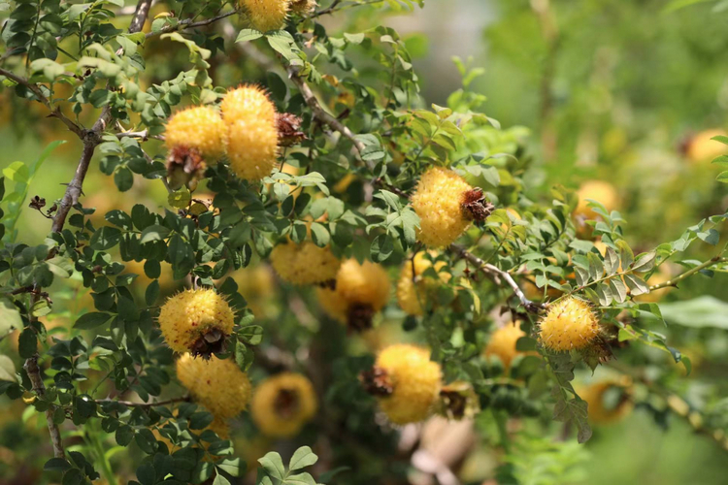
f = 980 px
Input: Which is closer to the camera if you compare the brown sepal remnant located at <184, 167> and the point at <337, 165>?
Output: the brown sepal remnant located at <184, 167>
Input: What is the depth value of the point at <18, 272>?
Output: 412mm
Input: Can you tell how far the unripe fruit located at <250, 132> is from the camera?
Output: 403mm
